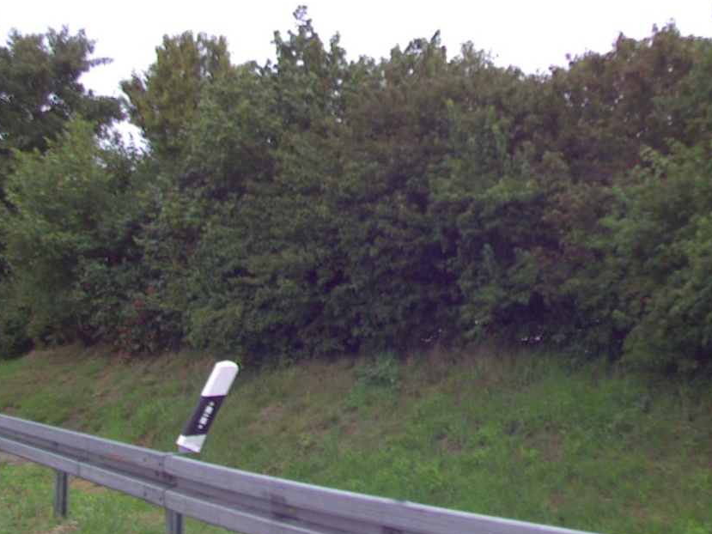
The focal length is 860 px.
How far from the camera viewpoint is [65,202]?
1727 centimetres

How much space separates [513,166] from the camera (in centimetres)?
915

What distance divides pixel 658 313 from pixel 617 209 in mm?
1425

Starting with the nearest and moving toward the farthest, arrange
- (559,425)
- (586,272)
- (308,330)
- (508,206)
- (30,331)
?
1. (559,425)
2. (586,272)
3. (508,206)
4. (308,330)
5. (30,331)

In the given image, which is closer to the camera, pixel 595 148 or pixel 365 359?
pixel 595 148

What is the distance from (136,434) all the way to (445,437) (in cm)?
523

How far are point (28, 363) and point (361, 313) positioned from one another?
31.0 ft

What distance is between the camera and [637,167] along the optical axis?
26.0 ft

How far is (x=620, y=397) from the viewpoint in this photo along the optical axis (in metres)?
7.30

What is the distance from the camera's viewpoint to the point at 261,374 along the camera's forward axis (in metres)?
11.5

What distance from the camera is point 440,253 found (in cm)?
1012

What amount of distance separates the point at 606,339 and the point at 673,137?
77.1 inches

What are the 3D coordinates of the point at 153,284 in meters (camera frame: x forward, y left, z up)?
(14.84, 3.45, -0.31)

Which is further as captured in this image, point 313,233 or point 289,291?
point 289,291

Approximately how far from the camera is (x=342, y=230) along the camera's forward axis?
1044 cm

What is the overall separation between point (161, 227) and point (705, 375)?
28.8 feet

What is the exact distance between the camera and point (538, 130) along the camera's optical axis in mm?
9064

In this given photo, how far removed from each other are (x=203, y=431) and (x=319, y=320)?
1.97 m

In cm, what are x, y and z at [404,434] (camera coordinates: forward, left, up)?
(822, -48, -158)

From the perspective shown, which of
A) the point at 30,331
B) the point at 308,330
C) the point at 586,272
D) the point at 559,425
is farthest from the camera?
the point at 30,331

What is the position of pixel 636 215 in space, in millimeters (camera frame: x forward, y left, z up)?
(7873, -2605, 461)

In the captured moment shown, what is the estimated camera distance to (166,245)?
14216mm
